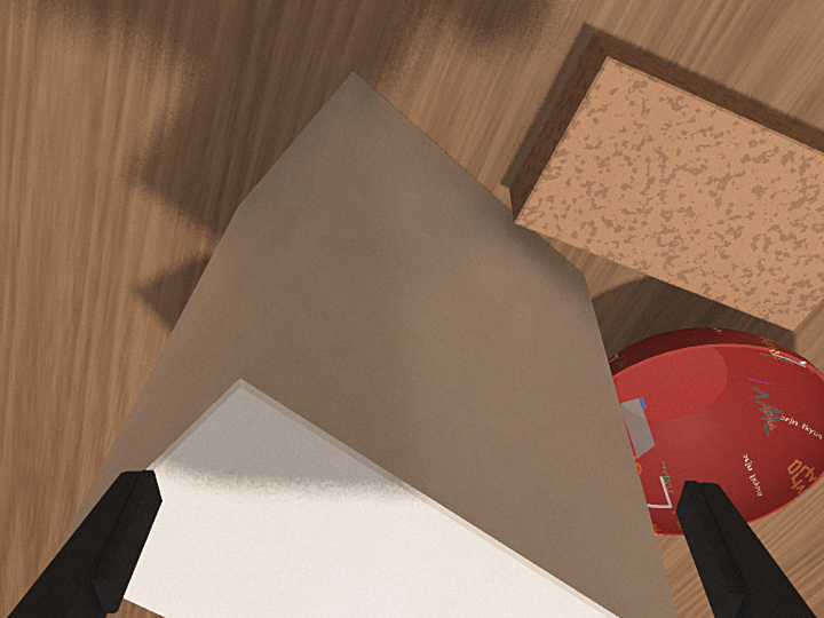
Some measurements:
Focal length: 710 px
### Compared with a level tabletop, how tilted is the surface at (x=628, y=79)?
0 deg

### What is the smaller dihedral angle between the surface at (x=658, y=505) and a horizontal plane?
63 deg

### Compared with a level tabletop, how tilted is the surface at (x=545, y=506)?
90 deg

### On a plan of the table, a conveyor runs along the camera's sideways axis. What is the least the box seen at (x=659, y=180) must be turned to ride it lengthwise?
22 deg

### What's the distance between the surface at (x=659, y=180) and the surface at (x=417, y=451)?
134 millimeters

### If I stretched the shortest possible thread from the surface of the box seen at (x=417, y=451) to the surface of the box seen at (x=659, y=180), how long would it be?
5 millimeters

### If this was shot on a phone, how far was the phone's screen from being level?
36 deg

